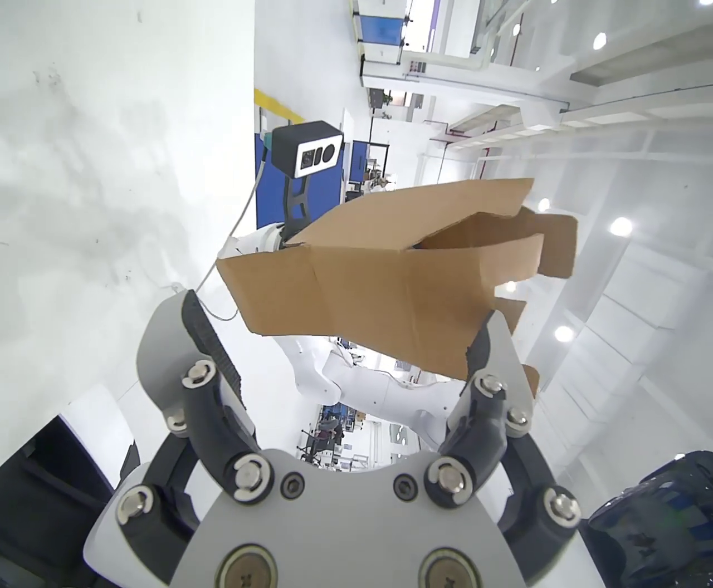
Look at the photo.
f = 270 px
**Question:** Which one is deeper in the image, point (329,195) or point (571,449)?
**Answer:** Point (571,449).

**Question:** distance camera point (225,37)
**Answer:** 38.8 centimetres.

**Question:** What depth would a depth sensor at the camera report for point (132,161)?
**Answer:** 27.9 centimetres.

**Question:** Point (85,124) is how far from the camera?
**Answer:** 22.1 centimetres.

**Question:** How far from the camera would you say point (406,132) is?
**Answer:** 710.8 centimetres.

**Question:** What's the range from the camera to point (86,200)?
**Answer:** 23.6 centimetres.

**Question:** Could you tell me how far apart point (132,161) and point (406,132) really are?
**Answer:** 836.3 centimetres.

